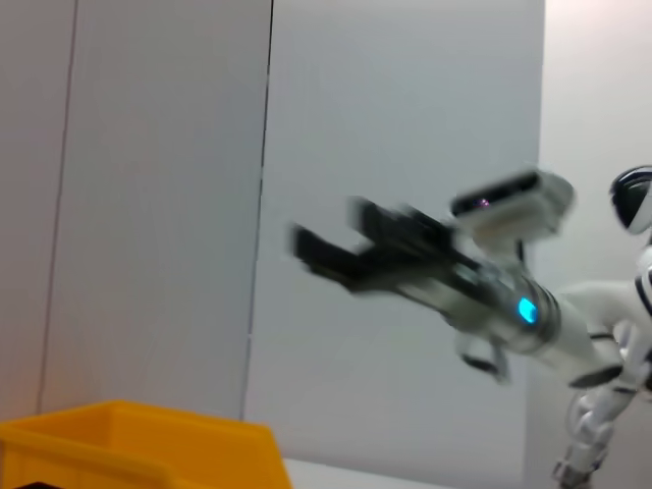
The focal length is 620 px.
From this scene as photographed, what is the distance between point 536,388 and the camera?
2.467 meters

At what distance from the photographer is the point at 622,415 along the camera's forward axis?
2433mm

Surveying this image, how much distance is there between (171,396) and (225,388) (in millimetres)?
141

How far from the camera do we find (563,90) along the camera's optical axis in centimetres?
247.1

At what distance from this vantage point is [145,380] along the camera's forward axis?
2.355ft

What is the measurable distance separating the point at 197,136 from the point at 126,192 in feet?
0.539

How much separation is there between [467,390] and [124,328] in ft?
1.518

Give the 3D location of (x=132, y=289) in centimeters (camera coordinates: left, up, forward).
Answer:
(20.6, -4.7, 69.1)

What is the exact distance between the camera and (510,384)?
842 mm

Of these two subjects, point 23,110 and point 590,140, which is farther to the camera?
point 590,140

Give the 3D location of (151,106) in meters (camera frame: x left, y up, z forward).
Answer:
(0.193, 0.162, 0.718)

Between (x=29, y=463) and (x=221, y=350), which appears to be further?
(x=221, y=350)

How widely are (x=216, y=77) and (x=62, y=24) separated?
28.5 cm

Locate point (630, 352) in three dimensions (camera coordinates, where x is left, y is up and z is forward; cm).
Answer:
(-89.6, -30.5, 180.7)

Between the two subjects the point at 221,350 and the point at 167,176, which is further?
the point at 221,350

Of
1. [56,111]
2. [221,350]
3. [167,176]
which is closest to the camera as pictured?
[56,111]

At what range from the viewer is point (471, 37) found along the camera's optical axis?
0.897 m

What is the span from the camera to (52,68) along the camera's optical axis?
579mm

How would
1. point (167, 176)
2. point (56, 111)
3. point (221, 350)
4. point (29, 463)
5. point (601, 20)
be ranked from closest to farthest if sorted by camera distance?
point (29, 463)
point (56, 111)
point (167, 176)
point (221, 350)
point (601, 20)

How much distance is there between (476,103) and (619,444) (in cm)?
205.4

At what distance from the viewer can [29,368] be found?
0.557 meters

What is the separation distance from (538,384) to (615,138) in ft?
3.308

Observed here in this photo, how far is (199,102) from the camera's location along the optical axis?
0.814 m
